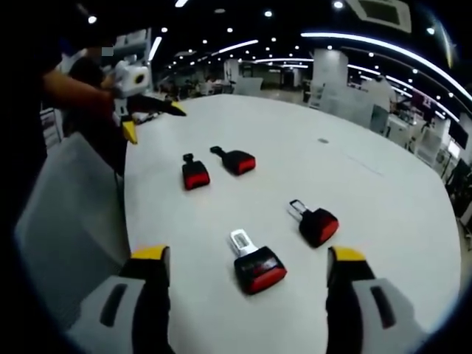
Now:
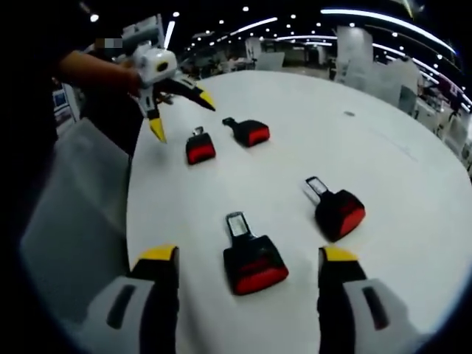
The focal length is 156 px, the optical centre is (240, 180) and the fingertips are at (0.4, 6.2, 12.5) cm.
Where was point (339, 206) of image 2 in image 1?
[318, 221]
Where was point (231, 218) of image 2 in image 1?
[233, 235]
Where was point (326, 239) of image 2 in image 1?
[310, 246]
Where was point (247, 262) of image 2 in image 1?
[255, 267]
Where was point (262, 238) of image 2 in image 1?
[263, 248]
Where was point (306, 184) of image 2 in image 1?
[290, 206]
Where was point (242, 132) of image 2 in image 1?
[231, 161]
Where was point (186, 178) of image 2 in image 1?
[186, 202]
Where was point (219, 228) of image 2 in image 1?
[224, 244]
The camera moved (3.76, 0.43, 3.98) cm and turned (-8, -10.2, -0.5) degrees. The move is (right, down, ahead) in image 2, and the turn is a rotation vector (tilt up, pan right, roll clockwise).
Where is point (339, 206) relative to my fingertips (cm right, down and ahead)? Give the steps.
Same point in image 1: (318, 221)
Lens distortion: too large to triangulate
Depth by eye ~ 13.4 cm
Right of the camera ~ 10.0 cm
Down from the camera ~ 2.6 cm
Offset = (right, down, depth) - fingertips = (10.0, 2.6, 13.4) - (0.4, 6.2, 12.5) = (9.6, -3.6, 0.9) cm
Would closing now pinch that exact spot? no
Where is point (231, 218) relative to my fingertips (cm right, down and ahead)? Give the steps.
Same point in image 1: (233, 235)
Lens distortion: small
Corrected for the turn = (233, 235) rotated by (8, 10.2, 0.5) degrees = (260, 212)
Shift in x = 260 - 231 = 29 px
Pixels from centre = 260 - 240 = 20 px
Depth = (focal length * move right - pixels from centre * move ahead) / shift = (156 * 3.76 - 20 * 3.98) / 29 = (586.56 - 79.6) / 29 = 506.96 / 29 = 17.5 cm
Right of the camera ~ -1.1 cm
Down from the camera ~ 4.4 cm
Offset = (right, down, depth) - fingertips = (-1.1, 4.4, 17.5) - (0.4, 6.2, 12.5) = (-1.5, -1.8, 5.0) cm
Would closing now pinch that exact spot? no
